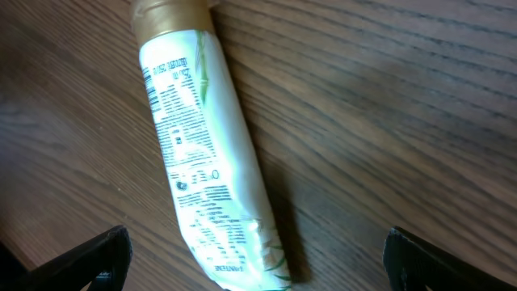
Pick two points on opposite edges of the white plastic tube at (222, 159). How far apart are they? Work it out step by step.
Actual size ~ 5.6 cm
Endpoints: (167, 176), (253, 150)
Size in pixels = sqrt((253 - 167)**2 + (176 - 150)**2) = 90 px
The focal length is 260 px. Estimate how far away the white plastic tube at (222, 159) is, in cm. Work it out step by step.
Depth = focal length * actual size / size in pixels = 260 * 5.6 / 90 = 16.2 cm
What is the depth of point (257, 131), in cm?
17.8
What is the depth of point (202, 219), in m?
0.161
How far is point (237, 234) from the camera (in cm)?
15.7
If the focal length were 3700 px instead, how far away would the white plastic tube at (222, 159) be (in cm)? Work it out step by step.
Depth = focal length * actual size / size in pixels = 3700 * 5.6 / 90 = 230.2 cm
